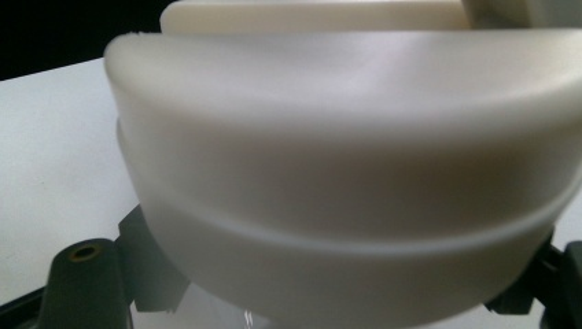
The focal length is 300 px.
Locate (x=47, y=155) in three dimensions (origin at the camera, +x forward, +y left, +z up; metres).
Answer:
(0.213, 0.175, 0.006)

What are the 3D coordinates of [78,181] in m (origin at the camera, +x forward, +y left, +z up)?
(0.192, 0.137, -0.011)

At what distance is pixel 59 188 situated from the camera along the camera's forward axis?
0.611 feet

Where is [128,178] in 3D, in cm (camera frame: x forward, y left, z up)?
(19.5, 10.6, -1.0)

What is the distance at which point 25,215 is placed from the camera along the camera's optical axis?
16.8cm

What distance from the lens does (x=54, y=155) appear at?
21.4 cm

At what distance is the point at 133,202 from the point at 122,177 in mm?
28

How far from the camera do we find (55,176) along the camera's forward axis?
196 mm

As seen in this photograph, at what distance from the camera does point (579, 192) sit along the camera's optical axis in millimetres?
186

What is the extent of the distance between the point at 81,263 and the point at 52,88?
0.335 meters

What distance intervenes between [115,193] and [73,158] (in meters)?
0.059

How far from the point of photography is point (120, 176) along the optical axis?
0.197 metres

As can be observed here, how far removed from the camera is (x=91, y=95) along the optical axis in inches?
11.57

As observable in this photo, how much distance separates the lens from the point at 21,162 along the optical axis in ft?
0.676

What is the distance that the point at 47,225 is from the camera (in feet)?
0.533
